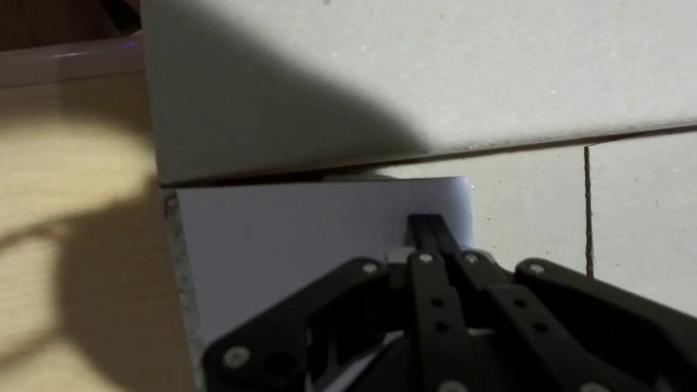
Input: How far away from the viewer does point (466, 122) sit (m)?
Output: It's about 0.187m away.
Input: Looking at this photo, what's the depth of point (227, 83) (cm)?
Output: The depth is 18.3cm.
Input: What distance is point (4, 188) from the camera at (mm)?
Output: Depth: 275mm.
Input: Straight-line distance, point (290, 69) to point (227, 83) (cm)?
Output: The distance is about 3.0cm.
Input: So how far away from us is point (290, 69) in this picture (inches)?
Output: Maybe 7.2in.
